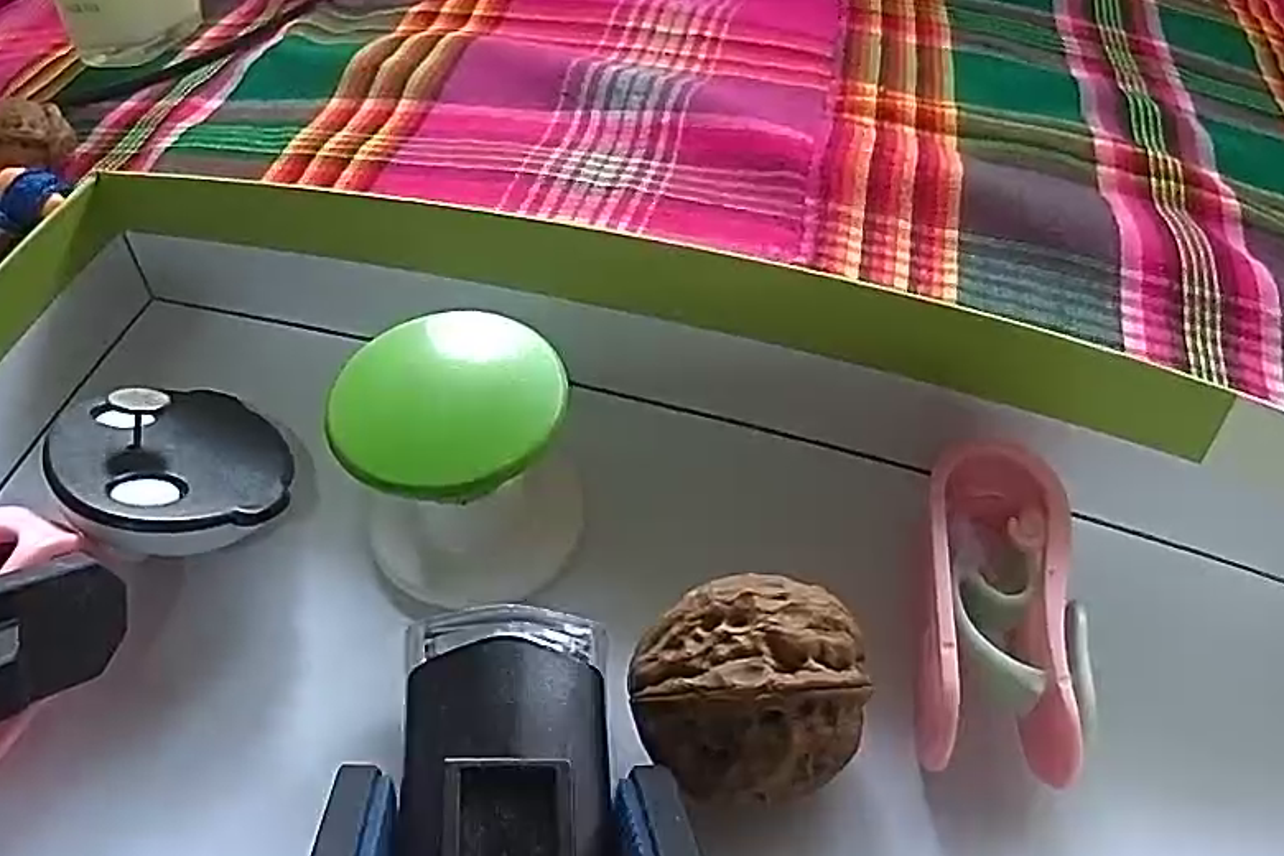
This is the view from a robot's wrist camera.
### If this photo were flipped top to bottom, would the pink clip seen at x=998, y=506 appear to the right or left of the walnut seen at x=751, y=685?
right

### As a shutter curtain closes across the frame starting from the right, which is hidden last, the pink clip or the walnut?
the walnut

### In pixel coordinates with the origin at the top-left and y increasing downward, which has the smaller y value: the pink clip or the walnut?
the pink clip

